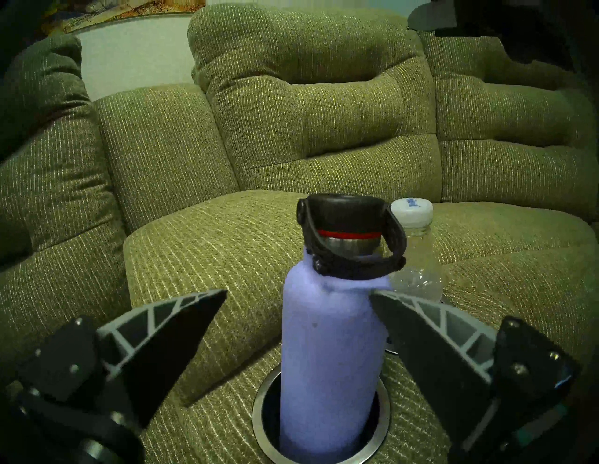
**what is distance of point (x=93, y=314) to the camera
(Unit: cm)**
About 31.9 cm.

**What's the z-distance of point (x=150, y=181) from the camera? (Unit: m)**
Its depth is about 0.481 m.

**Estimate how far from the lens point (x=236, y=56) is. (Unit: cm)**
Roughly 50.1 cm from the viewpoint.

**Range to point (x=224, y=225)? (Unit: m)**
It's about 0.295 m away.

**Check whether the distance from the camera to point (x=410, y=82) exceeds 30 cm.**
yes

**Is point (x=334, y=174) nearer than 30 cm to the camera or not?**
no

